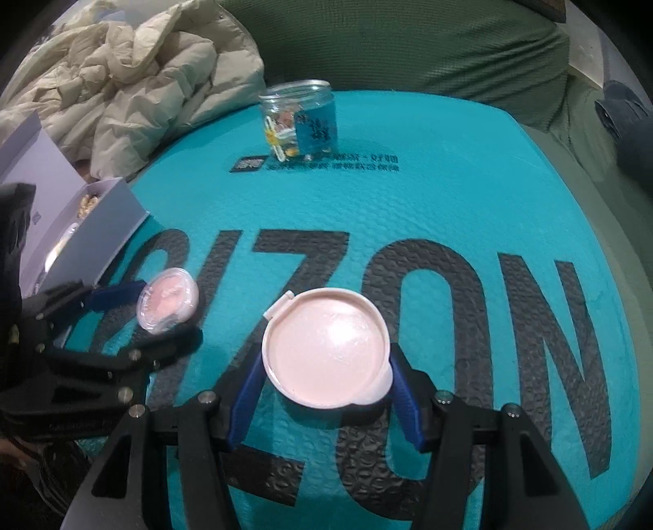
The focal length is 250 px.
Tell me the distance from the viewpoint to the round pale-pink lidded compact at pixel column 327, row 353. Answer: around 11.1 centimetres
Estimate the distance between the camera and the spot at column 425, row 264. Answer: around 15.5 centimetres
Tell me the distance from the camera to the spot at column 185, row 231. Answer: around 20.6 centimetres
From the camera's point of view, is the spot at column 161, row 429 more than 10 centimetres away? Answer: no
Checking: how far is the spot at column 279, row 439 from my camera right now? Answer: around 10.7 centimetres
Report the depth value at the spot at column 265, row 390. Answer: around 12.4 centimetres
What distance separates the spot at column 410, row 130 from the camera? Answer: around 26.6 centimetres
